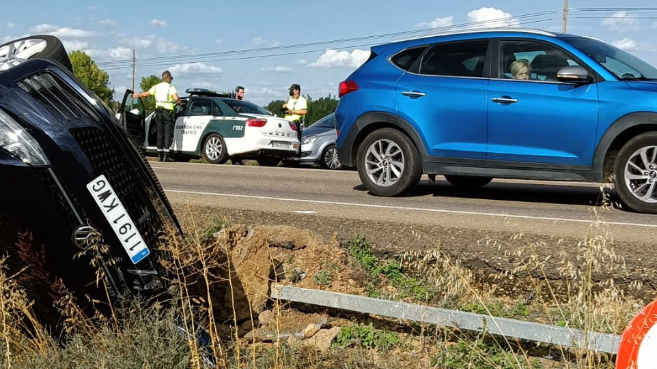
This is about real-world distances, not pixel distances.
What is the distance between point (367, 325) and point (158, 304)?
1470 mm

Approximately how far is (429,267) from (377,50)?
5424mm

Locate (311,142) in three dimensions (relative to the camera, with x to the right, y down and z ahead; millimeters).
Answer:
(-376, -880, 20834)

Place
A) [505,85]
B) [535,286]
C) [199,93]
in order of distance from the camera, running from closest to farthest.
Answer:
[535,286]
[505,85]
[199,93]

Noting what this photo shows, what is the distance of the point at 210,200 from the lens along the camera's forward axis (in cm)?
1062

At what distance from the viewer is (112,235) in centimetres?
430

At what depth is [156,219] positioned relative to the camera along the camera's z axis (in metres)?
4.67

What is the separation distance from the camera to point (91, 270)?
14.0ft

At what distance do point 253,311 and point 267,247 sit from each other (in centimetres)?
93

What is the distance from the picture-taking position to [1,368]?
4475 millimetres

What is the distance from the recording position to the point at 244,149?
20.3 m

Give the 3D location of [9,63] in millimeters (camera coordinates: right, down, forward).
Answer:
(-1495, -566, 4558)

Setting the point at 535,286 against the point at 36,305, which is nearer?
the point at 36,305

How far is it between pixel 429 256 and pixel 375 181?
5.19m

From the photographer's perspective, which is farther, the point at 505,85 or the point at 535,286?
the point at 505,85

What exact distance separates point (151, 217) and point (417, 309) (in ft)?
4.72

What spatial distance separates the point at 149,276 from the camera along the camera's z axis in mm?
4457

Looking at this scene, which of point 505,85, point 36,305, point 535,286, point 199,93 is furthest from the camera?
point 199,93

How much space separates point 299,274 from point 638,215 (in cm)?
407

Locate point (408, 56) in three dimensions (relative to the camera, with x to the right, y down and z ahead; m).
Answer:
(0.90, -1.43, 11.07)

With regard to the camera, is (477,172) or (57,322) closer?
(57,322)

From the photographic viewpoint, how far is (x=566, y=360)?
441cm

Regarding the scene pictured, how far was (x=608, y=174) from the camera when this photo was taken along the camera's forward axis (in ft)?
31.7
